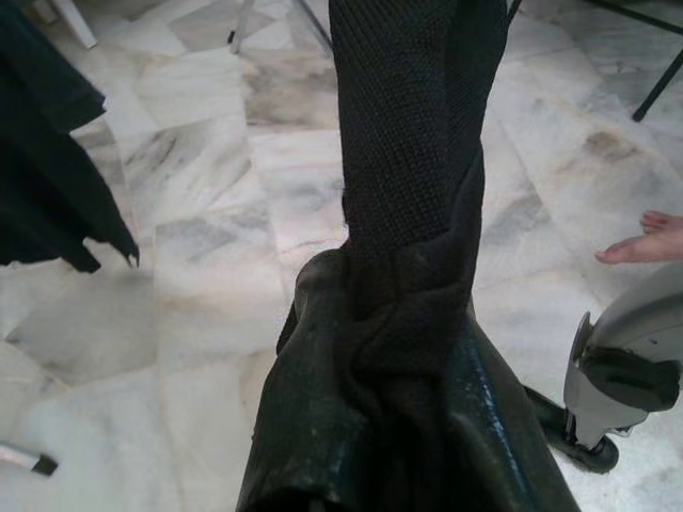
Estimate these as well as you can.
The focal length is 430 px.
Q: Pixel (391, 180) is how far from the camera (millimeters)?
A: 63
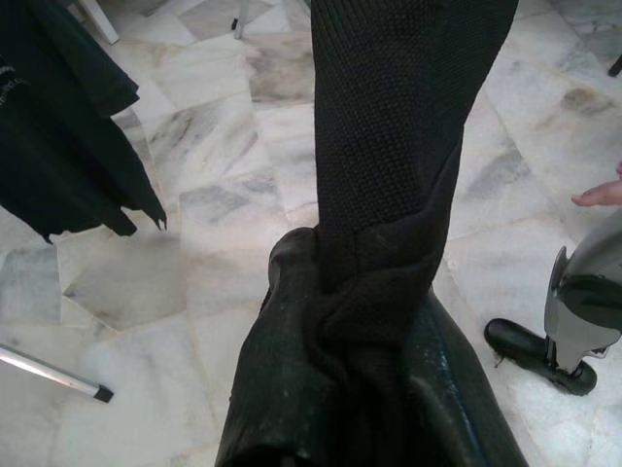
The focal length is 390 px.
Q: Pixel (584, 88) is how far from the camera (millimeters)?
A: 987
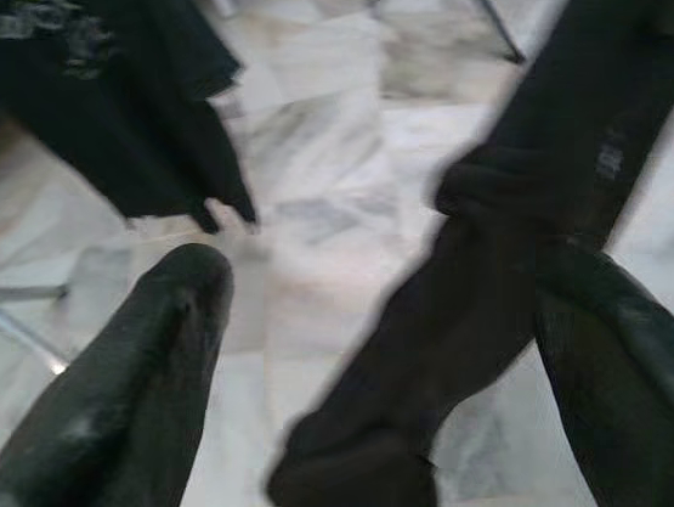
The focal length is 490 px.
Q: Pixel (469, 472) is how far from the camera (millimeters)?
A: 712
